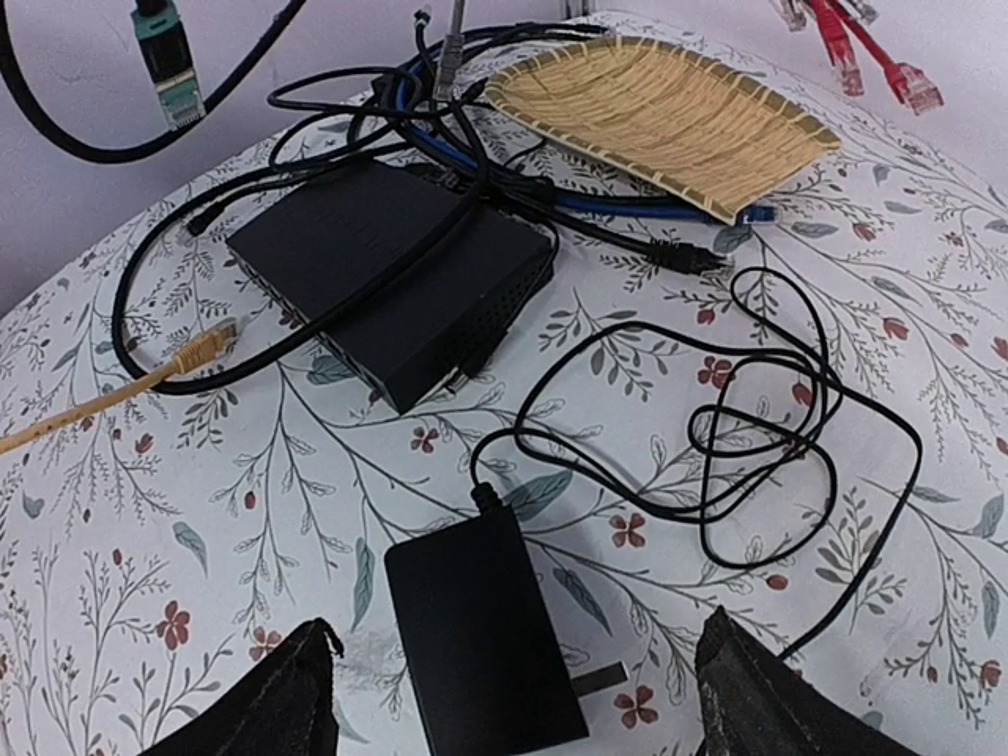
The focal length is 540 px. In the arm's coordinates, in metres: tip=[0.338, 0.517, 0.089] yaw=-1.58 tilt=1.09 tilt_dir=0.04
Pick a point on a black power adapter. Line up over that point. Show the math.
Black power adapter: at (482, 638)
Spot straight below the gripper: (531, 671)
Gap right in the image ≈ -0.013 m
Gap up in the image ≈ 0.010 m
Image right, in the arm's axes = (cos(yaw), sin(yaw)) = (cos(-1.58), sin(-1.58)) = (-0.009, -1.000)
Image up, in the arm's axes = (-sin(yaw), cos(yaw)) = (1.000, -0.009)
Move = gap right × image right + gap up × image up = -0.013 × (-0.009, -1.000) + 0.010 × (1.000, -0.009) = (0.010, 0.013) m
Target = tip + move = (0.338, 0.517) + (0.010, 0.013) = (0.348, 0.530) m
Distance to move = √(0.010² + 0.013²) = 0.016 m
Already lined up (within 0.02 m)? 0.016 < 0.02, so yes
